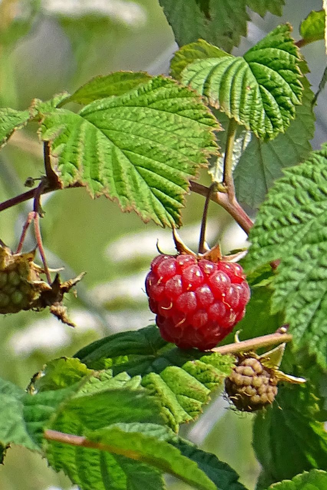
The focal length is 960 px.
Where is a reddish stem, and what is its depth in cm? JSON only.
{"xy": [41, 246], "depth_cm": 18.3}
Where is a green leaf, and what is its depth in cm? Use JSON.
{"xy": [134, 147], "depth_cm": 17.6}
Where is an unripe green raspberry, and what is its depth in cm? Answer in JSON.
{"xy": [251, 385], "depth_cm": 18.2}
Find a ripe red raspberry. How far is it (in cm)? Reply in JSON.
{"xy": [196, 299], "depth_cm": 17.7}
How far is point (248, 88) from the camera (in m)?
0.189
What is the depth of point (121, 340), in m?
0.191
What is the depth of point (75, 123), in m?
0.182
